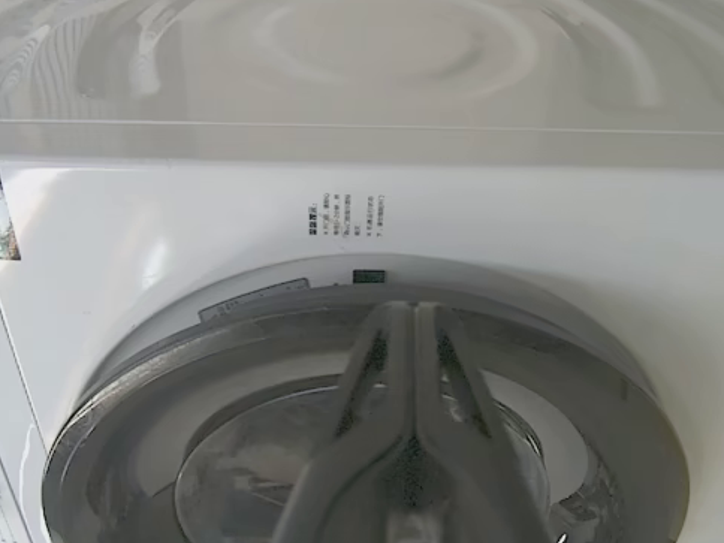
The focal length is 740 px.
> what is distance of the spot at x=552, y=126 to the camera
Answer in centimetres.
approx. 43 centimetres
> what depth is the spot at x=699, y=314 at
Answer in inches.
approx. 18 inches
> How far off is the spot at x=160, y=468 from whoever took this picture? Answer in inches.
approx. 20 inches
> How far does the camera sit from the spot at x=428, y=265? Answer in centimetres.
approx. 43 centimetres
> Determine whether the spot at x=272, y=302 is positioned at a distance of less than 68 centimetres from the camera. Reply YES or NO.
YES
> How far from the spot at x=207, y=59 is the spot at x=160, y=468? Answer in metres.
approx. 0.28 metres
